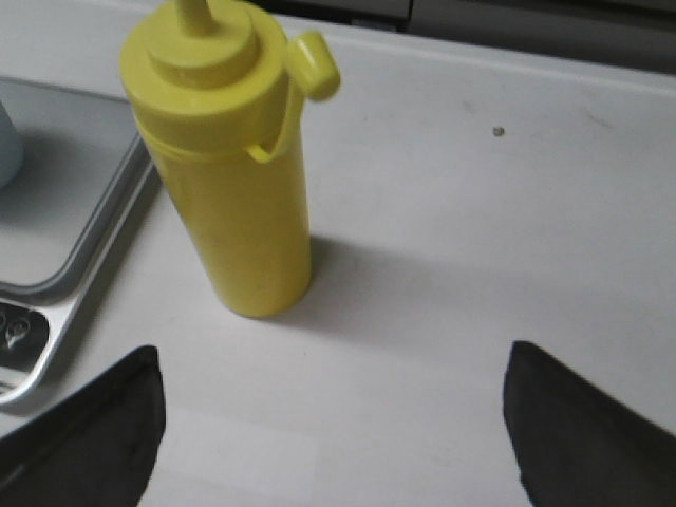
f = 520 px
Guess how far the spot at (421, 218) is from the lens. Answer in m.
Its depth is about 0.348m.
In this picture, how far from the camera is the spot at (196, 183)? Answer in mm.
Somewhere near 199mm.
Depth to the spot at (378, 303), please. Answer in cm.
31.4cm, roughly.
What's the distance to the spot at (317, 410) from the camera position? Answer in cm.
28.1cm or so.
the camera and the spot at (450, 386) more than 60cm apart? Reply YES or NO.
NO.
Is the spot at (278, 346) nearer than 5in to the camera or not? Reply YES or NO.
NO.
